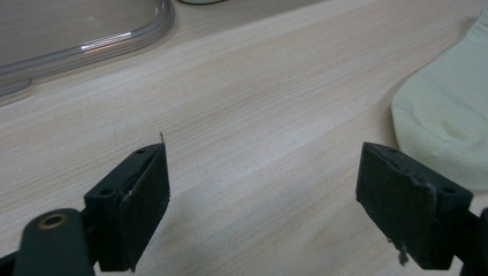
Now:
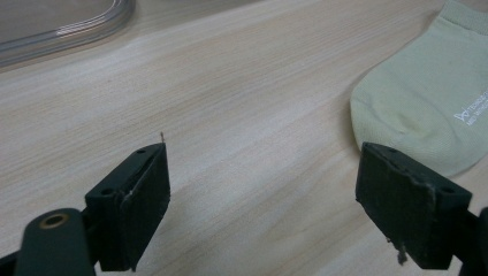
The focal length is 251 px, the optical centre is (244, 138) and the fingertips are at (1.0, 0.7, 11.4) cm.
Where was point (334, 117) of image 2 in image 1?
[374, 125]
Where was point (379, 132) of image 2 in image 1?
[424, 140]
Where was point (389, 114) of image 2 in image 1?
[432, 122]
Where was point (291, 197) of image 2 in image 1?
[336, 203]
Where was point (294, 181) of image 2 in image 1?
[338, 187]
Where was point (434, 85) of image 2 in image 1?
[477, 93]
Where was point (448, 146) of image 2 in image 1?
out of view
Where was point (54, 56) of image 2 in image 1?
[102, 64]
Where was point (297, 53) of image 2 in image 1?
[333, 61]
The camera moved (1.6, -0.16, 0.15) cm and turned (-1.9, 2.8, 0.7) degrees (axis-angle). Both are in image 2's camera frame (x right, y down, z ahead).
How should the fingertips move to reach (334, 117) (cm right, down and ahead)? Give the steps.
In image 1: (374, 125)
Lens distortion: small
With the camera's turn undone = (374, 125) rotated by (1.9, -2.8, -0.7) degrees = (359, 116)
Parallax in x = 359 - 334 = 25 px
Pixels from centre = 359 - 244 = 115 px
Depth = (focal length × move right - pixels from centre × move ahead) / parallax = (251 × 1.6 - 115 × 0.15) / 25 = (401.6 - 17.25) / 25 = 384.35 / 25 = 15.4 cm
Right of the camera = (x - centre x) × depth / focal length = (334 - 244) × 15.4 / 251 = 5.5 cm
Down from the camera = (y - centre y) × depth / focal length = (117 - 138) × 15.4 / 251 = -1.3 cm
From the fingertips = (right, down, depth) - fingertips = (5.5, -1.3, 15.4) - (1.0, 0.7, 11.4) = (4.5, -2.0, 4.0) cm
Between the fingers? no
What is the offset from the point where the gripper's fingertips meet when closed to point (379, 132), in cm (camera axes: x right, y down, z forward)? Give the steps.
In image 1: (424, 140)
Lens distortion: small
With the camera's turn undone = (424, 140) rotated by (1.9, -2.8, -0.7) degrees = (406, 130)
Parallax in x = 406 - 379 = 27 px
Pixels from centre = 406 - 244 = 162 px
Depth = (focal length × move right - pixels from centre × move ahead) / parallax = (251 × 1.6 - 162 × 0.15) / 27 = (401.6 - 24.3) / 27 = 377.3 / 27 = 14.0 cm
Right of the camera = (x - centre x) × depth / focal length = (379 - 244) × 14.0 / 251 = 7.5 cm
Down from the camera = (y - centre y) × depth / focal length = (132 - 138) × 14.0 / 251 = -0.3 cm
From the fingertips = (right, down, depth) - fingertips = (7.5, -0.3, 14.0) - (1.0, 0.7, 11.4) = (6.5, -1.0, 2.6) cm
Between the fingers? no
